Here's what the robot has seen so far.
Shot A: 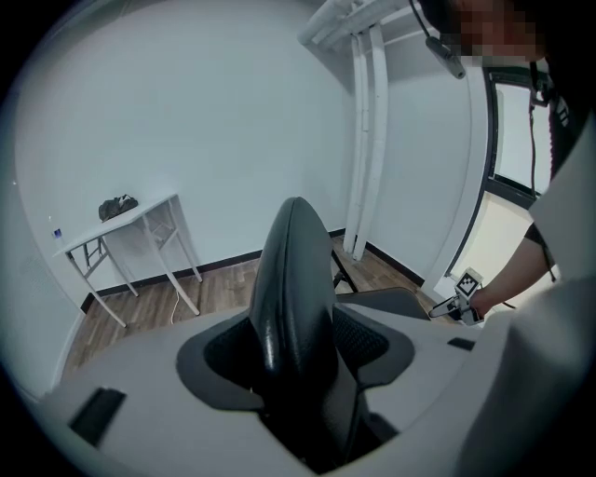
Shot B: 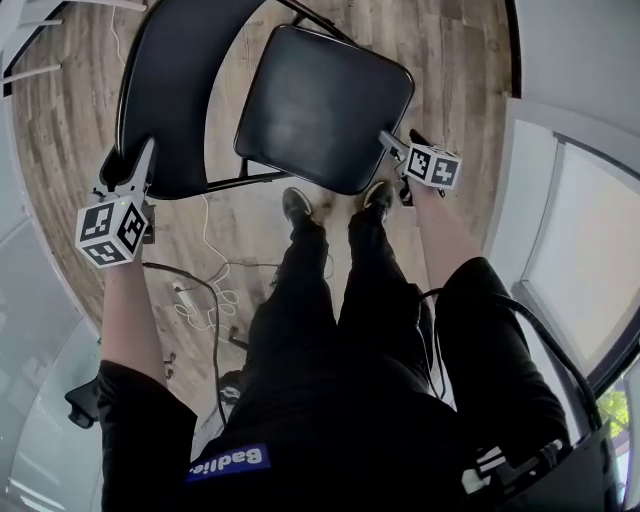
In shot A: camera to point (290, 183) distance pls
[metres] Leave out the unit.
1.19

